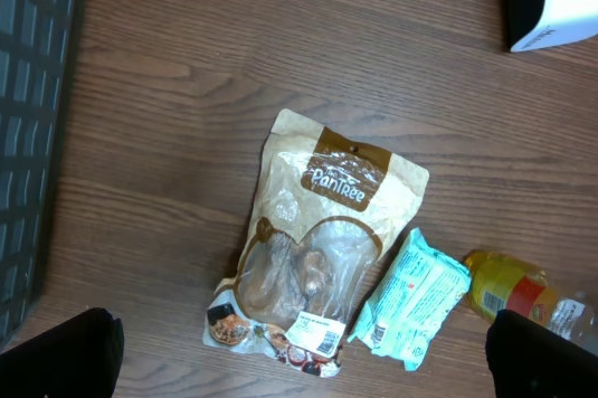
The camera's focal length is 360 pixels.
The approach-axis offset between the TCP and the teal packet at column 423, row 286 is 8 inches.
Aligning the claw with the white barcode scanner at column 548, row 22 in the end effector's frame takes 8 inches to the right and 3 inches up.
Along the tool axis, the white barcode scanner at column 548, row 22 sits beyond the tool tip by 10 inches.
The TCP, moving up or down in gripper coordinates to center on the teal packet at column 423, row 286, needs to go 6 inches down.
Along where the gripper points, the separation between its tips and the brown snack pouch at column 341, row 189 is 9 inches.
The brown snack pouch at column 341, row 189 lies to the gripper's right.
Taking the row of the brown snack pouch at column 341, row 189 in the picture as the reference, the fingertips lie below it.
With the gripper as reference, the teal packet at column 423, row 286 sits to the right.
